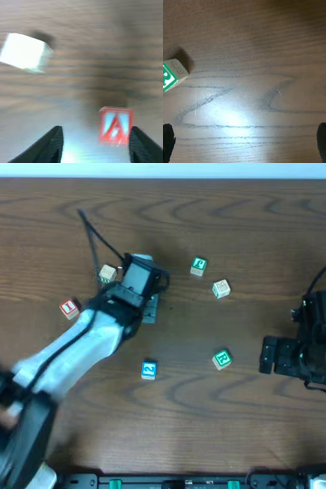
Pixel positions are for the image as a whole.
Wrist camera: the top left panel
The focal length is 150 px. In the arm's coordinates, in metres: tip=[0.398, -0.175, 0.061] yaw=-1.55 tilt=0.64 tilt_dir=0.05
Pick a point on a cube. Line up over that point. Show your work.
Cube: at (115, 125)
Spot straight below the gripper: (95, 122)
Error right in the image ≈ 0.020 m
Error up in the image ≈ 0.001 m
Image right, in the arm's axes = (cos(yaw), sin(yaw)) = (cos(-1.55), sin(-1.55)) = (0.021, -1.000)
Image up, in the arm's axes = (-sin(yaw), cos(yaw)) = (1.000, 0.021)
Move = error right × image right + error up × image up = 0.020 × (0.021, -1.000) + 0.001 × (1.000, 0.021) = (0.001, -0.020) m
Goal = tip + move = (0.398, -0.175) + (0.001, -0.020) = (0.399, -0.195) m
Length of the move = √(0.001² + (-0.020)²) = 0.02002 m
Already lined up (within 0.02 m)? 0.02002 ≥ 0.02, so no
